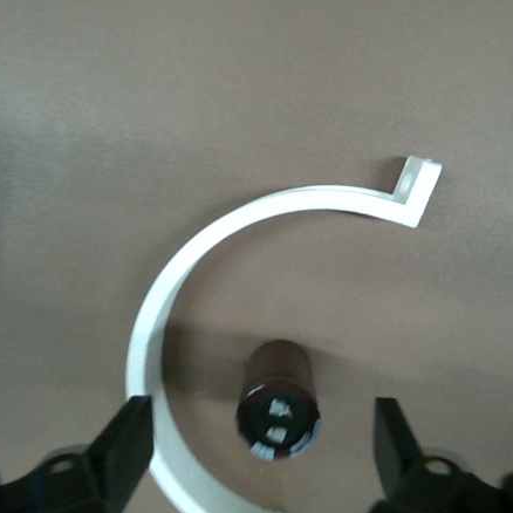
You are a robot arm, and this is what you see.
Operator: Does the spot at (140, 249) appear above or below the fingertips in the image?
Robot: Above.
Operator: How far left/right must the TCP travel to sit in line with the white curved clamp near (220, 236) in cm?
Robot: Left by 1.6cm.
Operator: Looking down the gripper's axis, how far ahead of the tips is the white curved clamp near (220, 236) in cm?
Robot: 0.8cm.
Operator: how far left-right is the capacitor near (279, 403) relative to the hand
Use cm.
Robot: Right by 0.6cm.
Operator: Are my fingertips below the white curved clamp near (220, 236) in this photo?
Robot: Yes.
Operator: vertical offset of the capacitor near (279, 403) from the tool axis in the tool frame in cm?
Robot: Up by 1.4cm.
